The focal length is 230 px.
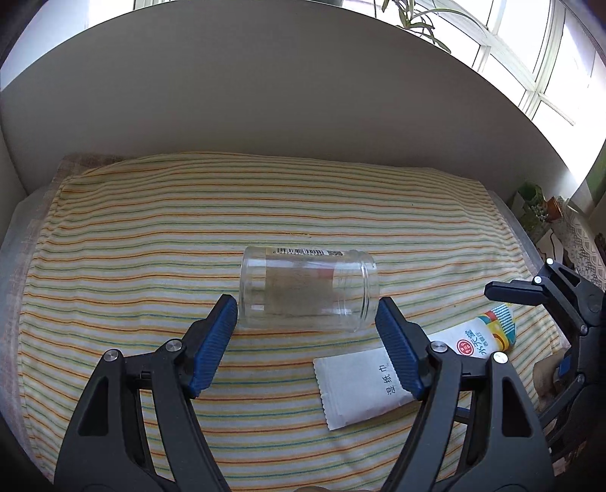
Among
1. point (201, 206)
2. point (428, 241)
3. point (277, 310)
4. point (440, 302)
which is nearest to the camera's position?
point (277, 310)

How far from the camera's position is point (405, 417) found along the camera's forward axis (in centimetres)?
9.6

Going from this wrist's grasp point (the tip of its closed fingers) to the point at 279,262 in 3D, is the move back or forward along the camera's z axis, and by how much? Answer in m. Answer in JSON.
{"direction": "back", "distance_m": 0.021}

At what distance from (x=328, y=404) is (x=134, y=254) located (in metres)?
0.158

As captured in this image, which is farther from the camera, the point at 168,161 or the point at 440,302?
the point at 168,161

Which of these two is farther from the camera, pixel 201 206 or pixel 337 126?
pixel 337 126

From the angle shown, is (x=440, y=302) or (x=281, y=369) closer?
(x=281, y=369)

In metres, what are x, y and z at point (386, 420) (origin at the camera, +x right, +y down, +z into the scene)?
(0.046, 0.101, 0.095)

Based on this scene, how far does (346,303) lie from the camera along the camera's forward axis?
106 mm

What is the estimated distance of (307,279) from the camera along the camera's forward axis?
0.352 feet

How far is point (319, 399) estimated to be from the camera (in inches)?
4.00

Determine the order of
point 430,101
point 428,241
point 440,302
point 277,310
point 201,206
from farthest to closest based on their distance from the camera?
point 430,101 → point 428,241 → point 201,206 → point 440,302 → point 277,310

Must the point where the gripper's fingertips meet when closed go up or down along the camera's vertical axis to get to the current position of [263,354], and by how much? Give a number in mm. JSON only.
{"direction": "down", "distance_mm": 26}

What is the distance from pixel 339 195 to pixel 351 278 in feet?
0.381

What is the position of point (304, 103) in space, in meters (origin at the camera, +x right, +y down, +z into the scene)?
(0.001, -0.142, 0.214)

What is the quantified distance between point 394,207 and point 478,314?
130 millimetres

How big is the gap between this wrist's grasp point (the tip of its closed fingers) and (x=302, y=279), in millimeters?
29

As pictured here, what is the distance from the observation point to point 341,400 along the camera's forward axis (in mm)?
101

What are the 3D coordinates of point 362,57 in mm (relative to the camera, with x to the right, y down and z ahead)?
(60, -187, 180)

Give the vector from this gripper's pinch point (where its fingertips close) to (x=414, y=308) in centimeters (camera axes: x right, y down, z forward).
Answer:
(7.8, 1.3, 1.6)

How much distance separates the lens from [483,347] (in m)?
0.113

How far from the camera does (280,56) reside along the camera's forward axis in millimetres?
171

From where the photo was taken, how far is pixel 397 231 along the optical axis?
0.637 feet

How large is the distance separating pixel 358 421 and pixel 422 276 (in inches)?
4.66

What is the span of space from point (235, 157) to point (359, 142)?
146 mm

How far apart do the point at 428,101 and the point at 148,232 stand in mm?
331

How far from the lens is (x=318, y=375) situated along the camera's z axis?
0.359 feet
